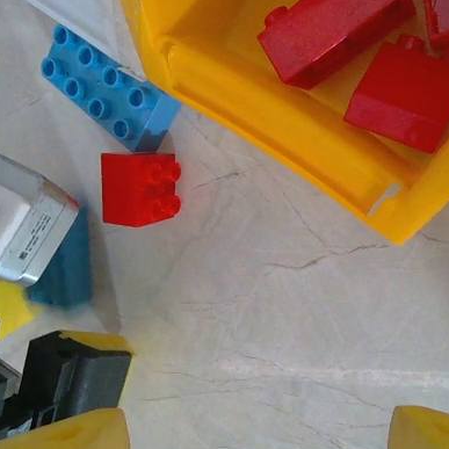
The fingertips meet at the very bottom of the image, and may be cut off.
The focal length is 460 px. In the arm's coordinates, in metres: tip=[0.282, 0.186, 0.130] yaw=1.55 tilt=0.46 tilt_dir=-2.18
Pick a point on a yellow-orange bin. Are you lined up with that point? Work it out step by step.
Yellow-orange bin: pixel (267, 113)
Where the gripper would land: (359, 286)
Error right in the picture ≈ -0.025 m
Error up in the picture ≈ 0.070 m
Picture right, in the arm's axes = (cos(yaw), sin(yaw)) = (cos(1.55), sin(1.55)) = (0.021, 1.000)
Picture up, in the arm's axes = (-sin(yaw), cos(yaw)) = (-1.000, 0.021)
Move = error right × picture right + error up × picture up = -0.025 × (0.021, 1.000) + 0.070 × (-1.000, 0.021) = (-0.071, -0.024) m
Goal = tip + move = (0.282, 0.186) + (-0.071, -0.024) = (0.211, 0.162) m
Length of the move = √((-0.071)² + (-0.024)²) = 0.075 m
Lined up (within 0.02 m)? 0.075 ≥ 0.02, so no
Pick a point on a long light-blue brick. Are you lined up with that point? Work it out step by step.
Long light-blue brick: pixel (110, 89)
Where the gripper would land: (359, 286)
Error right in the picture ≈ -0.109 m
Error up in the picture ≈ 0.087 m
Picture right, in the arm's axes = (cos(yaw), sin(yaw)) = (cos(1.55), sin(1.55)) = (0.021, 1.000)
Picture up, in the arm's axes = (-sin(yaw), cos(yaw)) = (-1.000, 0.021)
Move = error right × picture right + error up × picture up = -0.109 × (0.021, 1.000) + 0.087 × (-1.000, 0.021) = (-0.089, -0.107) m
Goal = tip + move = (0.282, 0.186) + (-0.089, -0.107) = (0.193, 0.079) m
Length of the move = √((-0.089)² + (-0.107)²) = 0.139 m
Lined up (within 0.02 m)? 0.139 ≥ 0.02, so no
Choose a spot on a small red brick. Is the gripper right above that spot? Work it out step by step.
Small red brick: pixel (142, 188)
Where the gripper would land: (359, 286)
Error right in the picture ≈ -0.090 m
Error up in the picture ≈ 0.043 m
Picture right, in the arm's axes = (cos(yaw), sin(yaw)) = (cos(1.55), sin(1.55)) = (0.021, 1.000)
Picture up, in the arm's axes = (-sin(yaw), cos(yaw)) = (-1.000, 0.021)
Move = error right × picture right + error up × picture up = -0.090 × (0.021, 1.000) + 0.043 × (-1.000, 0.021) = (-0.045, -0.089) m
Goal = tip + move = (0.282, 0.186) + (-0.045, -0.089) = (0.237, 0.097) m
Length of the move = √((-0.045)² + (-0.089)²) = 0.100 m
Lined up (within 0.02 m)? 0.100 ≥ 0.02, so no
